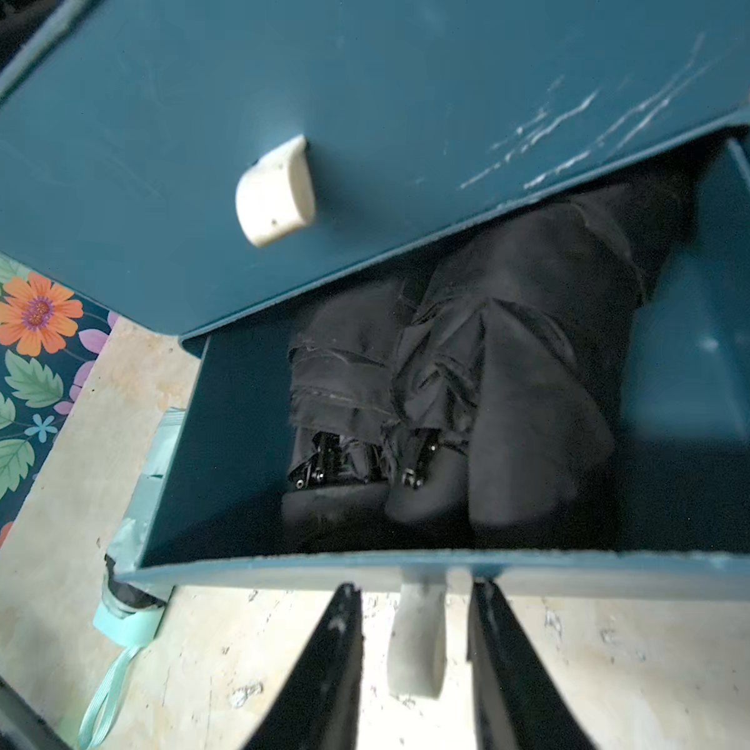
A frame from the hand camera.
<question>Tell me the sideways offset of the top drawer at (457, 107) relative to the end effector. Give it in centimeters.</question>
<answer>Right 1.0 cm.</answer>
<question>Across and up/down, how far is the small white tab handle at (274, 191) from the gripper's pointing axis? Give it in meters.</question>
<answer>Left 0.025 m, up 0.080 m.</answer>
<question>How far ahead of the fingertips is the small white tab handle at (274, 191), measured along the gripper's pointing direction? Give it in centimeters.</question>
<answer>2.3 cm.</answer>
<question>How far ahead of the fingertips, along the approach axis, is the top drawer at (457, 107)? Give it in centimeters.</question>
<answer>3.2 cm.</answer>
